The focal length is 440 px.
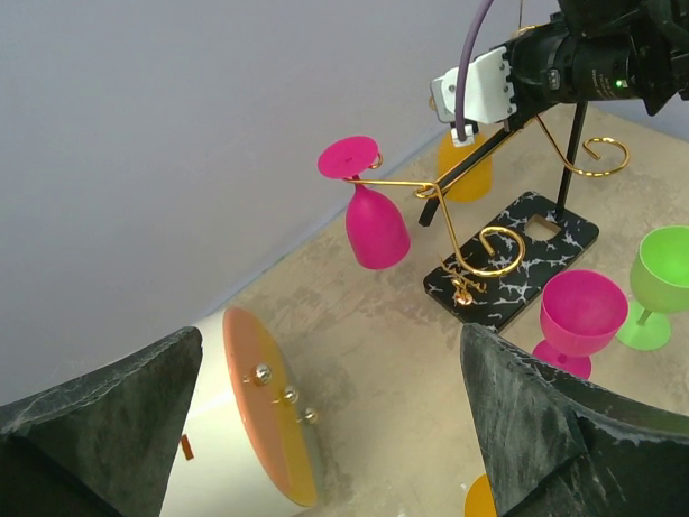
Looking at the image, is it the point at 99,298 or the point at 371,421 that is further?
the point at 99,298

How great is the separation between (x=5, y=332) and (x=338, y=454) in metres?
0.481

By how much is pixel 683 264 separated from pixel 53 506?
0.624 metres

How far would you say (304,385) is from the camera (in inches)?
25.95

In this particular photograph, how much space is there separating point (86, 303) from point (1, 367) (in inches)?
5.40

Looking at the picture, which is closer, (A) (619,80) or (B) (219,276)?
(A) (619,80)

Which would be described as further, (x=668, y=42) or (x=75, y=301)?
(x=75, y=301)

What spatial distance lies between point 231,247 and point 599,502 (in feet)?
2.401

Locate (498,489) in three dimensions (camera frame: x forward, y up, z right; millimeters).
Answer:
(111, -60, 40)

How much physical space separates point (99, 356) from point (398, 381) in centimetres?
48.2

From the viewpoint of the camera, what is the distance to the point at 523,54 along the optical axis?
37.8 centimetres

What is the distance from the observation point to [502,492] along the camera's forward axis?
10.8cm

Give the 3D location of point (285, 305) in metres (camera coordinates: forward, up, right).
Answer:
(0.754, -0.081, -0.101)

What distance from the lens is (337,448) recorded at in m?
0.593

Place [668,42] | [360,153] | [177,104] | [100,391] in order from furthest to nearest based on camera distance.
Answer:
[177,104]
[360,153]
[668,42]
[100,391]

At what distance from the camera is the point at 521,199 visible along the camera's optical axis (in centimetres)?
74.2

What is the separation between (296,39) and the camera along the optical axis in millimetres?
634

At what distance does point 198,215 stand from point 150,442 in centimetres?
61.2

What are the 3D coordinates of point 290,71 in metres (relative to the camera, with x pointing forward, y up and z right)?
(0.653, 0.280, -0.081)

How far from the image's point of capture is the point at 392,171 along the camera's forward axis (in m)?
0.893

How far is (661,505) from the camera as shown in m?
0.056

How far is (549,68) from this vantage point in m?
0.360

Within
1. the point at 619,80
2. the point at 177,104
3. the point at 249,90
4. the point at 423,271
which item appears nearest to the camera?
the point at 619,80
